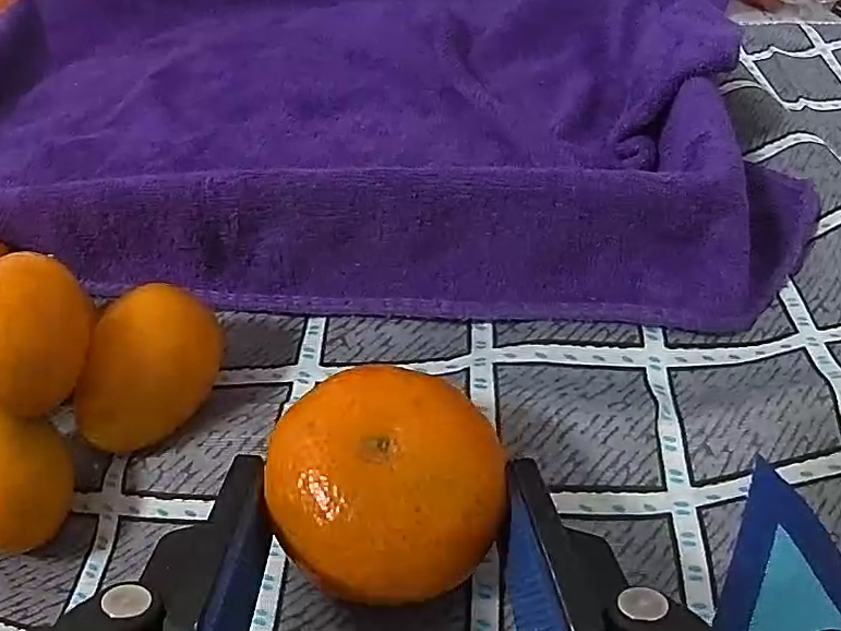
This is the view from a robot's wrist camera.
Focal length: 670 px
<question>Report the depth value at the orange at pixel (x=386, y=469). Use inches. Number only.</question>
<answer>3.9</answer>
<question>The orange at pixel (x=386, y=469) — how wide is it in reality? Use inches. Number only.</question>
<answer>1.5</answer>
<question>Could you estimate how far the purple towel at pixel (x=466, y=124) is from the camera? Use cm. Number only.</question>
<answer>21.7</answer>
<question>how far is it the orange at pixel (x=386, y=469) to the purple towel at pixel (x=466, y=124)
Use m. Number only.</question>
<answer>0.148</answer>
